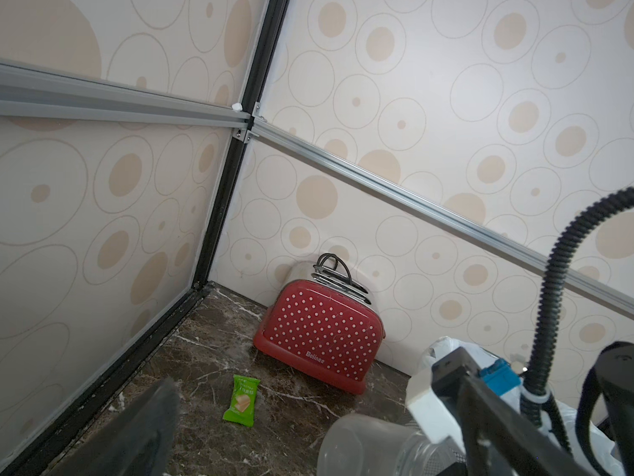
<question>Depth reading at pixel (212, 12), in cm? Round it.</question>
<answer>42 centimetres</answer>
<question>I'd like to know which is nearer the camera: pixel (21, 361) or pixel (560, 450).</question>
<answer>pixel (560, 450)</answer>
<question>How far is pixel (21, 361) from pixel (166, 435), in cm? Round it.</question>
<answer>41 centimetres</answer>
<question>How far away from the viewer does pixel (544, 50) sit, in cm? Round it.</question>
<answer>56 centimetres</answer>
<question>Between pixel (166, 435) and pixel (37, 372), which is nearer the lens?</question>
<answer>pixel (166, 435)</answer>
